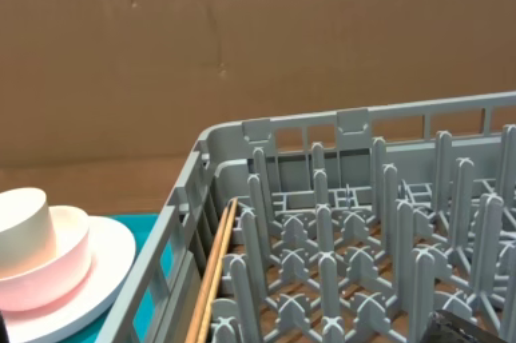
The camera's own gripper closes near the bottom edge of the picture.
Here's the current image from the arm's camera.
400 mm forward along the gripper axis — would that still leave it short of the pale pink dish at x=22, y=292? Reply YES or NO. NO
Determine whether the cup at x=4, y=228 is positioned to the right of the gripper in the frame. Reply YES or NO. NO
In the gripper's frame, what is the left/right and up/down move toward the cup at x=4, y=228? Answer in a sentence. It's 172 mm left and 117 mm down in the gripper's frame.
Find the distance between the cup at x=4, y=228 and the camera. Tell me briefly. The depth of the cup at x=4, y=228 is 353 mm.
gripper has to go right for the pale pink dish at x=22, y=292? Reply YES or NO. NO
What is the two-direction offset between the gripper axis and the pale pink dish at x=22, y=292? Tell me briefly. Shift 165 mm left and 175 mm down.
